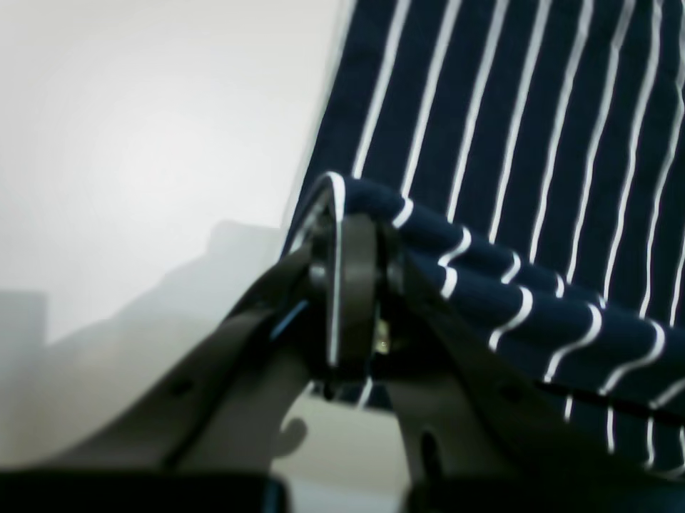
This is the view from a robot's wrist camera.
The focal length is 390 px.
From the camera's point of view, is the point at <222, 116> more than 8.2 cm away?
yes
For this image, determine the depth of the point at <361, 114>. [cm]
It's roughly 19.3 cm from the lens.
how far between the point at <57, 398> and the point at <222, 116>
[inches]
roughly 5.3 in
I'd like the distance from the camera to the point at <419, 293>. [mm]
Approximately 86 mm.
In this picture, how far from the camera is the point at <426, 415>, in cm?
Roughly 7.6 cm.
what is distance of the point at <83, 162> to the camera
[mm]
163 mm, roughly.
